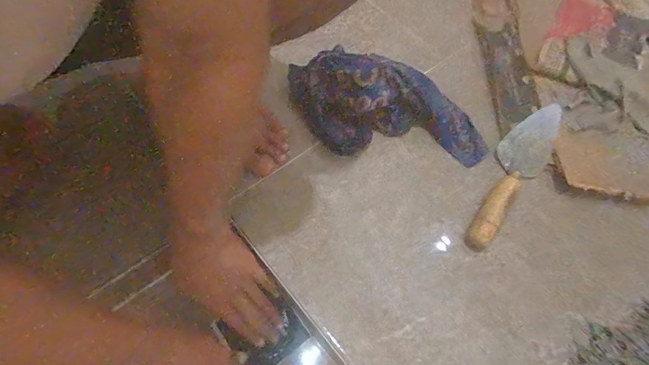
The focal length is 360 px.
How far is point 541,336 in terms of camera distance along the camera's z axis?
452 millimetres

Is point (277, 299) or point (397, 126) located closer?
point (277, 299)

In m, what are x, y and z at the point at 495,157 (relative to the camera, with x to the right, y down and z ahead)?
(0.276, -0.040, 0.573)

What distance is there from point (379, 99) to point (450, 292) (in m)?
0.289

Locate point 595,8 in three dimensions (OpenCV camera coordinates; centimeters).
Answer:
(59.1, -38.1, 77.7)

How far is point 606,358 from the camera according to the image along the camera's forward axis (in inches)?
17.10

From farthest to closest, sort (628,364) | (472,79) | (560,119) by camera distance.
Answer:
(472,79)
(560,119)
(628,364)

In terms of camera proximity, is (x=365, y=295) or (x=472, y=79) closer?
(x=365, y=295)

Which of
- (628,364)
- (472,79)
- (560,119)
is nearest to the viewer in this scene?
(628,364)

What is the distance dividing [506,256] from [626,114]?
338mm

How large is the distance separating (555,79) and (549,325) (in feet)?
1.415

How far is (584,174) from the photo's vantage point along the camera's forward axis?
55.1 cm

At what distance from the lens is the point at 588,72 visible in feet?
2.091

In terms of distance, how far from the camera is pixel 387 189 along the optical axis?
542 mm

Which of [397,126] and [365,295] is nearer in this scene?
[365,295]

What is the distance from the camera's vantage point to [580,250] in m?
0.523

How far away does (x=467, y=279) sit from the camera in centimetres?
47.9

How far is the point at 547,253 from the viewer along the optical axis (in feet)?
1.709

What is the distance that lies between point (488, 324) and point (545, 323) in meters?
0.076

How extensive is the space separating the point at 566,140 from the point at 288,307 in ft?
1.676

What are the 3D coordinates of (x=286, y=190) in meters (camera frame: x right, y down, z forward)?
(-0.055, 0.011, 0.517)

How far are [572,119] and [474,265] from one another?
1.042ft

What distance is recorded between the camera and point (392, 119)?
1.848 ft
